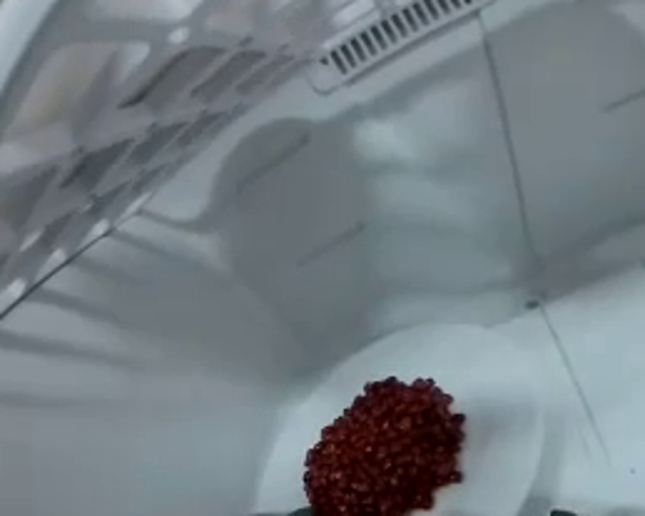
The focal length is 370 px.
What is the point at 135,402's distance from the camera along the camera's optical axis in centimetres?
17.3

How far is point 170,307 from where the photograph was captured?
219mm

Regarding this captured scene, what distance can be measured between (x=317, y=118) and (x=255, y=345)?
15.2 centimetres

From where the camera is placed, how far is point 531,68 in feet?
0.566

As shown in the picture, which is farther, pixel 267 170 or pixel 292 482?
pixel 267 170

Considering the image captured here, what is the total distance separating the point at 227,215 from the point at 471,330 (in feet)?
0.546

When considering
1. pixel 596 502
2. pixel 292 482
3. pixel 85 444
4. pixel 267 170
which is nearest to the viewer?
pixel 596 502

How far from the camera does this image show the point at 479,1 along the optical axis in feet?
0.546

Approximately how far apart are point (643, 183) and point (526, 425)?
16.1 cm

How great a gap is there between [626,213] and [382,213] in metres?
0.150

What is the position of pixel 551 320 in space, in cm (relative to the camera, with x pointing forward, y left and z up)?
(17.4, -12.1, -3.1)

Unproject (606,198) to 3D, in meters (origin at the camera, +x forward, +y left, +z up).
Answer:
(0.182, -0.162, 0.042)

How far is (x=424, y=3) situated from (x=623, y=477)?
22.8 cm

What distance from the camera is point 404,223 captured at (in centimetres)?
22.5

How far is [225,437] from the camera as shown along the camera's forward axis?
0.670ft

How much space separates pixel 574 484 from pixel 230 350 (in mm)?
208

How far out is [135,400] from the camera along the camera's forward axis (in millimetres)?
174

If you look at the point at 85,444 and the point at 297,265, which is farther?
the point at 297,265

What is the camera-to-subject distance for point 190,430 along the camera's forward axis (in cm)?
18.9

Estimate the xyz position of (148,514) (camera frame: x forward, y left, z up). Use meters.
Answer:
(0.144, 0.084, -0.108)

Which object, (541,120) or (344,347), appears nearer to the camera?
(541,120)

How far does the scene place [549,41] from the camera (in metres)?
0.164

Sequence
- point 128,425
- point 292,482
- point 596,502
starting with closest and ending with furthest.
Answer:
point 596,502, point 128,425, point 292,482
